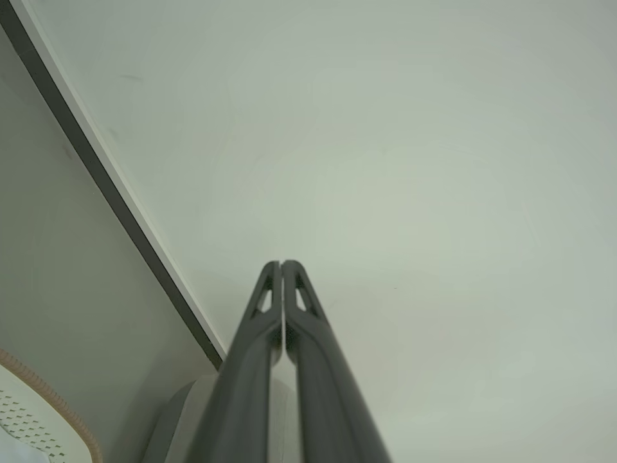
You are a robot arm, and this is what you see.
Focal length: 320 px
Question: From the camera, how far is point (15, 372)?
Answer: About 11.4in.

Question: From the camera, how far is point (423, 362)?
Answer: About 37.2in.

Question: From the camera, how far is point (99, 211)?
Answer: About 25.7in.

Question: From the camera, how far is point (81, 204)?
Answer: About 23.9in.

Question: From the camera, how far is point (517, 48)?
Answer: About 21.9in.

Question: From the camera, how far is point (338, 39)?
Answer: About 21.3in.

